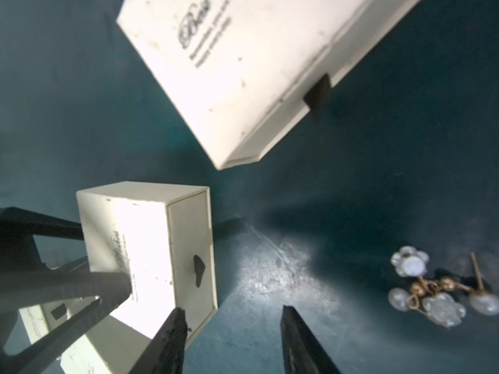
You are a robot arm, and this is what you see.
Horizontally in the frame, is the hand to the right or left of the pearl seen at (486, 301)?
left
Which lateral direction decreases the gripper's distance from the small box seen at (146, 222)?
left
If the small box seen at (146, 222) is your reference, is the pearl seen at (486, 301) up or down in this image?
down
